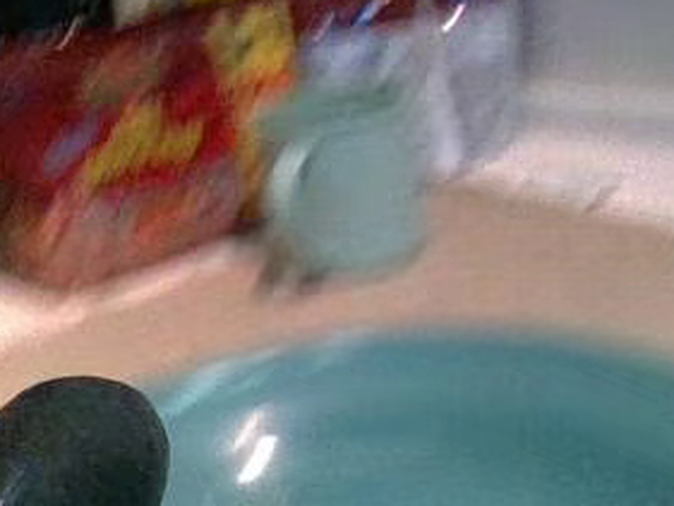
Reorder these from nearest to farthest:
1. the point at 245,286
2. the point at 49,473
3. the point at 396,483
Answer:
the point at 49,473 < the point at 396,483 < the point at 245,286

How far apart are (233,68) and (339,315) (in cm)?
16.6

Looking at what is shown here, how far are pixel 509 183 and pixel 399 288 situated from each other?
147 mm

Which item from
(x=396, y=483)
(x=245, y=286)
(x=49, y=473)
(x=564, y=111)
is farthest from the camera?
(x=564, y=111)

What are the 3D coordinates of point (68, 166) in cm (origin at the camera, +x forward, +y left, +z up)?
(47.9, 12.9, 4.1)

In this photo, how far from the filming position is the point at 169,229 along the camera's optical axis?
1.681ft

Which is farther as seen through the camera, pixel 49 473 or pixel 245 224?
pixel 245 224

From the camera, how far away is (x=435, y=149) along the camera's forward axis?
596 millimetres

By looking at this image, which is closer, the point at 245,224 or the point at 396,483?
the point at 396,483

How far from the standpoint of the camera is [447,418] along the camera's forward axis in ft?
0.940

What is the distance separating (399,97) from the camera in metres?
0.476

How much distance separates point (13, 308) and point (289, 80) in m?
0.193

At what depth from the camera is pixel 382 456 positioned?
285mm

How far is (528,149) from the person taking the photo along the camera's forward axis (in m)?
0.617

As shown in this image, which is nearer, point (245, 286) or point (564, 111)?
point (245, 286)

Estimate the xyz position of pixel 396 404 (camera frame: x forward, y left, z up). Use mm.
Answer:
(294, -18, -46)

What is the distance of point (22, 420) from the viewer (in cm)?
8.1

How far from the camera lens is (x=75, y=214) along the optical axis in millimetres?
484

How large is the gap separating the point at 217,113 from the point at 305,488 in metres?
0.285

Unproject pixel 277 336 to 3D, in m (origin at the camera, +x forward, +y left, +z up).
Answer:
(0.418, 0.025, -0.037)

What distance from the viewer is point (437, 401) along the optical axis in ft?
0.954

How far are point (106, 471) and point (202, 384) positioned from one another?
219mm
